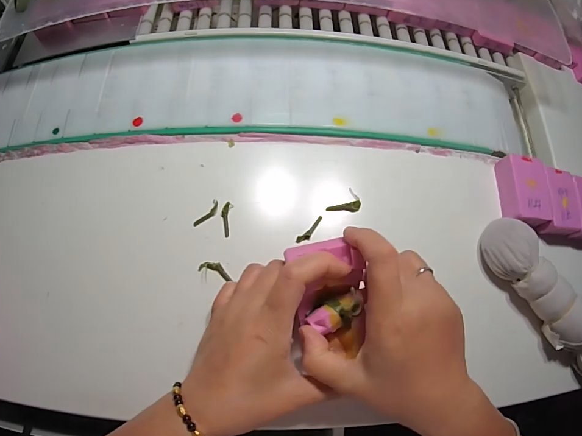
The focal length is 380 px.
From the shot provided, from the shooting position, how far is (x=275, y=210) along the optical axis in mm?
806

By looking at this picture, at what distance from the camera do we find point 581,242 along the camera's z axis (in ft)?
1.123

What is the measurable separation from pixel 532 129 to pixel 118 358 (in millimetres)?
536

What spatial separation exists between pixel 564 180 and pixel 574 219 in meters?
0.044

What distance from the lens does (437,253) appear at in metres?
1.026

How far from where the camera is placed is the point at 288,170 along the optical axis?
816mm

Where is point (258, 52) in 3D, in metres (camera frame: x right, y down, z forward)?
(-0.032, -0.176, 0.365)

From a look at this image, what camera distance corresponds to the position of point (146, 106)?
13.28 inches

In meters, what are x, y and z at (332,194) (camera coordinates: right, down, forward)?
(0.095, -0.055, 0.856)

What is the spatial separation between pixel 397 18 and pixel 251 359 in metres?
0.408

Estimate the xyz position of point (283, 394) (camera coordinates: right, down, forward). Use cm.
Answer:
(-0.5, 11.5, 22.5)

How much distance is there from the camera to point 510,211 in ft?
1.077

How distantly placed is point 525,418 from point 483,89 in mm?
988

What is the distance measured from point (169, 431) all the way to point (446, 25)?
504mm

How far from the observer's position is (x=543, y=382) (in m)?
0.815

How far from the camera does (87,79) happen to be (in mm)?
344

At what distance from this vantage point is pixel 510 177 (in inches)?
13.04
